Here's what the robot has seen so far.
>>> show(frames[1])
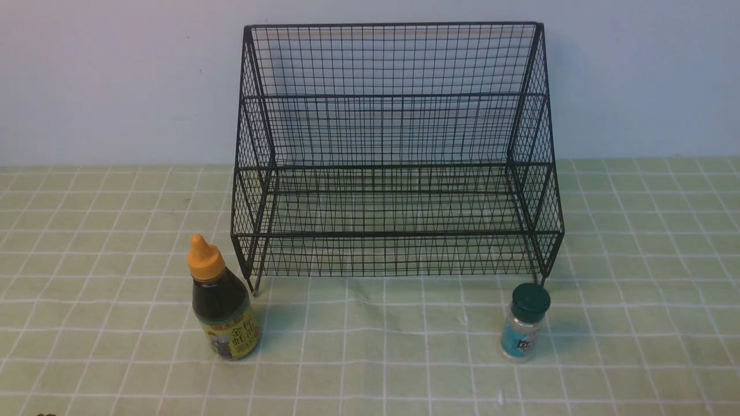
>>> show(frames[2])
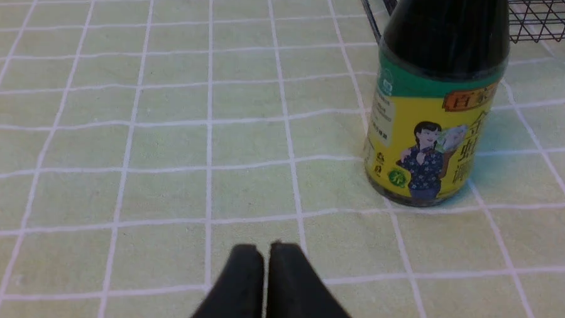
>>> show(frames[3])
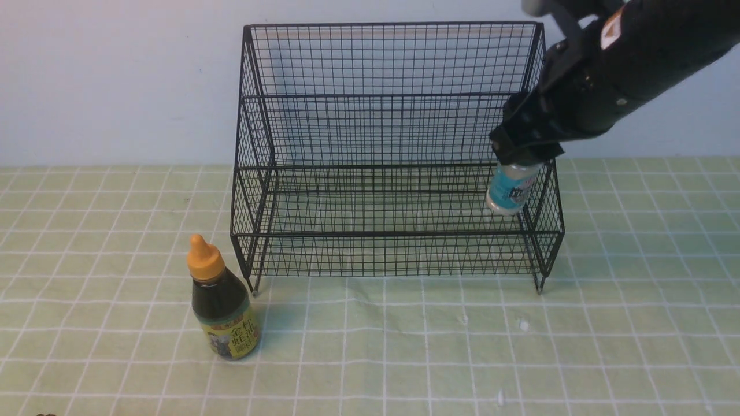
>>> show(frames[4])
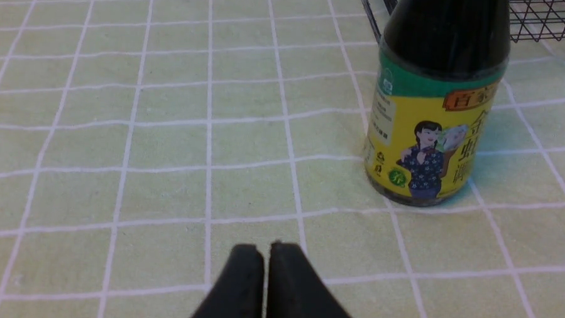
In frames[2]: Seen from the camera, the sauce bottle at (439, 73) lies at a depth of 242 mm.
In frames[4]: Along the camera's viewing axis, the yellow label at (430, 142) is 268 mm out.
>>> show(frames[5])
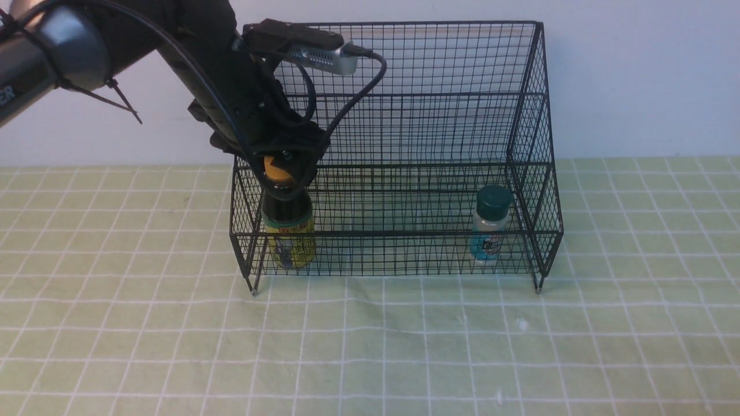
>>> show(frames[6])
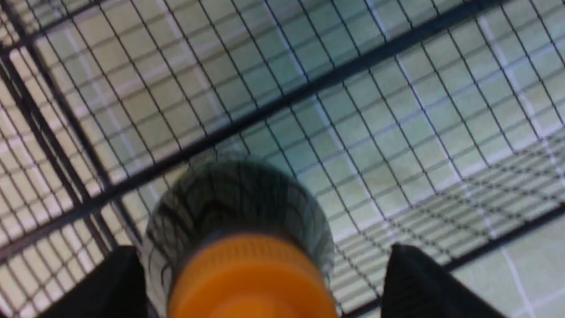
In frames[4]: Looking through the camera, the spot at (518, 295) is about 267 mm away.
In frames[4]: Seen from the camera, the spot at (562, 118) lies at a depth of 354 mm.
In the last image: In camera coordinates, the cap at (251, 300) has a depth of 96 mm.
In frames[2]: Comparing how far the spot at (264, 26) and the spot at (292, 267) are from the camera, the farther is the spot at (264, 26).
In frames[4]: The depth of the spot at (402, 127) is 269 mm.
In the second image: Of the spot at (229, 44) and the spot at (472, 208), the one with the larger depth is the spot at (229, 44).
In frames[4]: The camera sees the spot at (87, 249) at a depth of 279 mm.
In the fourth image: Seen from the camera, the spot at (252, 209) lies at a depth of 299 mm.
